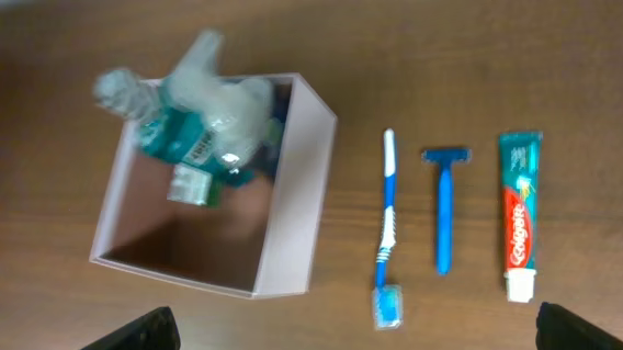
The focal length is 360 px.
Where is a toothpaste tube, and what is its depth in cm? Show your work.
Pixel: (520, 144)
Opposite edges: (520, 132), (520, 302)
Apparent span = 302 − 132 = 170 px
Actual span ≈ 14.8 cm
Depth = focal length × actual span / apparent span = 360 × 14.8 / 170 = 31.3 cm
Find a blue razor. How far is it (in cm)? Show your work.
Pixel: (444, 155)
Opposite edges: (446, 148), (446, 274)
Apparent span = 274 − 148 = 126 px
Actual span ≈ 11.8 cm
Depth = focal length × actual span / apparent span = 360 × 11.8 / 126 = 33.7 cm
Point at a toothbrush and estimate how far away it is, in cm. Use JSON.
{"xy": [388, 292], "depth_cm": 32.7}
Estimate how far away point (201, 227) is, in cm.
42.4
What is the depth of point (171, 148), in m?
0.307
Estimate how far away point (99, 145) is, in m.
0.520
